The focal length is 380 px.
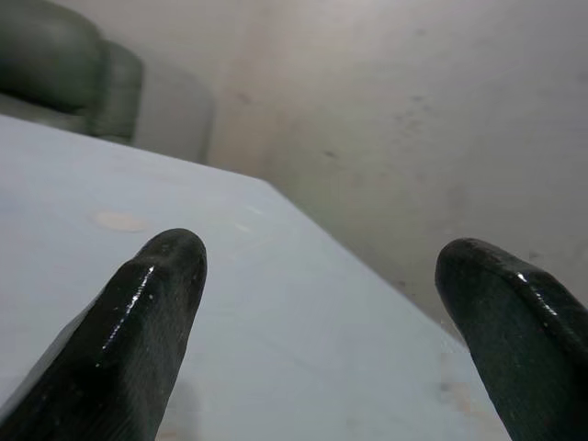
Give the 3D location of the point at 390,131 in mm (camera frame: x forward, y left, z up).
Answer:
(890, -228, 208)

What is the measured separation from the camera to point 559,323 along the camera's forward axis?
6.3cm

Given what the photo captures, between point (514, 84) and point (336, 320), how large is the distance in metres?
0.71

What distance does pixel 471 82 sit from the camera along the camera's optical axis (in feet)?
2.62

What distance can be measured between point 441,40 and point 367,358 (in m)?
0.77

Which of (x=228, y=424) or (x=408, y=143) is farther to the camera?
(x=408, y=143)

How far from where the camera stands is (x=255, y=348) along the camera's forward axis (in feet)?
0.96

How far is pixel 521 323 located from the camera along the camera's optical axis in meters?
0.07

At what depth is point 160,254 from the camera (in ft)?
0.27

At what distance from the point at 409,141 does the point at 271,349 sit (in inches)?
26.84

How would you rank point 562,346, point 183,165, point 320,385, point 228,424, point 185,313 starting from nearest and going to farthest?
1. point 562,346
2. point 185,313
3. point 228,424
4. point 320,385
5. point 183,165

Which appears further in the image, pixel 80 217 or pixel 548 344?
pixel 80 217

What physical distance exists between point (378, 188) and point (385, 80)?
27.5 cm

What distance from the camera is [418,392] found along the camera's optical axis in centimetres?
31.7

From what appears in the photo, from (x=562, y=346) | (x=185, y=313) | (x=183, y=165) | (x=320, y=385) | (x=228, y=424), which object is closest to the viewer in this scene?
(x=562, y=346)

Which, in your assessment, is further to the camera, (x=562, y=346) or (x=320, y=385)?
(x=320, y=385)

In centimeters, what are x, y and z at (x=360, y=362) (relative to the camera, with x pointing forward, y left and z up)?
(32.9, -5.8, -13.1)

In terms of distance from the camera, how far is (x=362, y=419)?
0.865 feet

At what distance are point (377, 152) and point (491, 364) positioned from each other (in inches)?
34.18

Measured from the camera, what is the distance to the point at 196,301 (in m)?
0.10

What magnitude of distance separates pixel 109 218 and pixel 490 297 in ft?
1.37

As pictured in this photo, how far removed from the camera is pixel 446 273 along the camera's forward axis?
9.8cm

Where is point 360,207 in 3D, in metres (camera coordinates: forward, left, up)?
(0.933, -0.163, 0.026)
